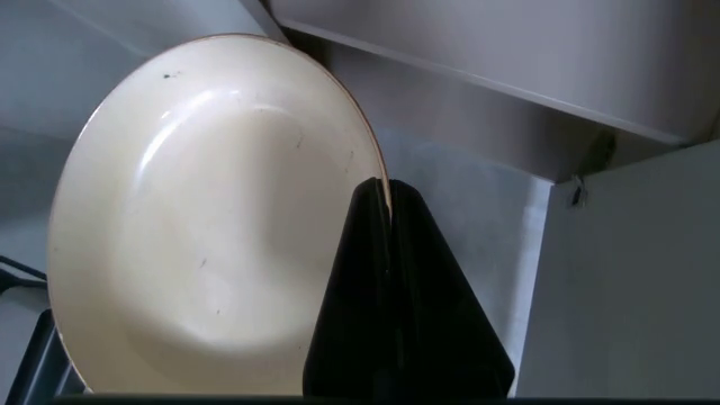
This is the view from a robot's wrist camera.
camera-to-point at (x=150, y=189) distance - 17.6 cm
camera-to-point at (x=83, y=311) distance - 15.9 cm
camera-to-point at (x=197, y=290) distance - 17.4 cm
